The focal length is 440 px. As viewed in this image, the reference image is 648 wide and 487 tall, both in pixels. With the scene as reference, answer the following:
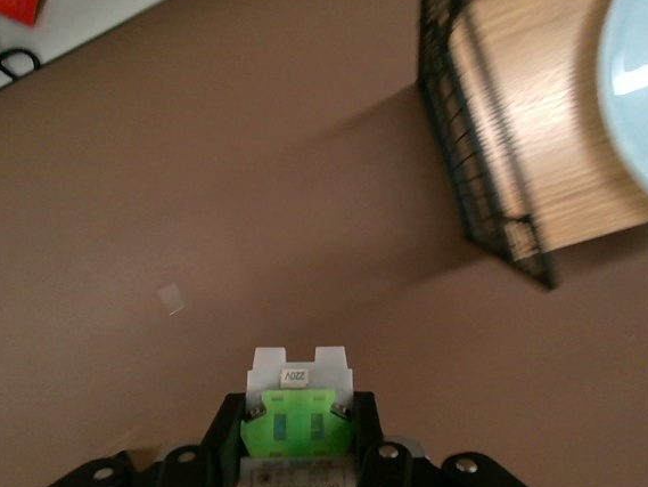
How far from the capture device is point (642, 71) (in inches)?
9.18

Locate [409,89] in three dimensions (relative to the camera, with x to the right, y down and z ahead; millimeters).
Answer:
(79, -142, 409)

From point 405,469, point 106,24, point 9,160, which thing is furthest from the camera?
point 9,160

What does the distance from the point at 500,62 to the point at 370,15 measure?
20.3 centimetres

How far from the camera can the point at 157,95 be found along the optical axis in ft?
1.498

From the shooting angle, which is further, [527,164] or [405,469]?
[527,164]

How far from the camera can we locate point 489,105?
9.69 inches

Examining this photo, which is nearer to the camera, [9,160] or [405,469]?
[405,469]

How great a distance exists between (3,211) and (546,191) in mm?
556

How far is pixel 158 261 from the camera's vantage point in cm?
47.5

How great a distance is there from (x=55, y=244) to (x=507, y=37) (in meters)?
0.491

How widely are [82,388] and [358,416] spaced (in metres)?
0.486

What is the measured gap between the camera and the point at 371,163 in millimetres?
423

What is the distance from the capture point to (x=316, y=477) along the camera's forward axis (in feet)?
0.436

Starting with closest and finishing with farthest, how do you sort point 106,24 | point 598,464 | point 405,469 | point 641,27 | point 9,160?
point 405,469, point 641,27, point 598,464, point 106,24, point 9,160

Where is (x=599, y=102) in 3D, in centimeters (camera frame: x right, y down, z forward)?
(15.2, -7.8, 24.0)

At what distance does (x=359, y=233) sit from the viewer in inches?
16.98

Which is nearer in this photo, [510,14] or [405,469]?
[405,469]

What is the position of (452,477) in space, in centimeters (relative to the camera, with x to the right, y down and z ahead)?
(3.1, 5.6, 10.4)

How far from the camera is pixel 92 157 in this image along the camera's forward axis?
478 mm

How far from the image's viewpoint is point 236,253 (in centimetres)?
45.7

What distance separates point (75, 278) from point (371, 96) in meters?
0.379

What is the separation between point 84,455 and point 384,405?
0.364 metres
